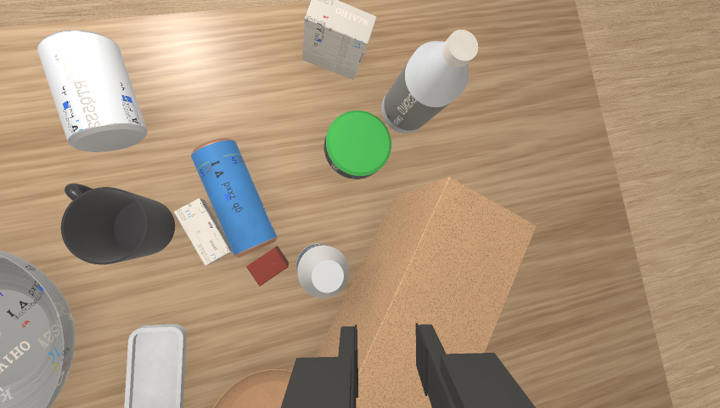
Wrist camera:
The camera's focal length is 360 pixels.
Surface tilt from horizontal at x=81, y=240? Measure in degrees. 89
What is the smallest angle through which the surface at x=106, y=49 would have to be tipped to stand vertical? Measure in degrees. 32
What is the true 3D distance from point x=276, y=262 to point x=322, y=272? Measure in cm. 8
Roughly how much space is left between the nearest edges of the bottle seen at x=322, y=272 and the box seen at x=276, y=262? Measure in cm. 1
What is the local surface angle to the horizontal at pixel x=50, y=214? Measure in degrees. 0
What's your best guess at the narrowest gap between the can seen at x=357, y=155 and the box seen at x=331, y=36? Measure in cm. 5
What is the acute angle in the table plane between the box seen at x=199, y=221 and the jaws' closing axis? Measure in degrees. 61
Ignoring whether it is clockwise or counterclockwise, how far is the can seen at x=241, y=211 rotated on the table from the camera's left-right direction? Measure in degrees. 66
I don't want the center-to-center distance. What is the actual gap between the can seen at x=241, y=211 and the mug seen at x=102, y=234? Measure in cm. 5
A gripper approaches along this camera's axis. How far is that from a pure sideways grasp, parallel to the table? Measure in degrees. 78
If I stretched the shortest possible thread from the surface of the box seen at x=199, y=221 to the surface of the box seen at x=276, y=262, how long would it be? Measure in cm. 3
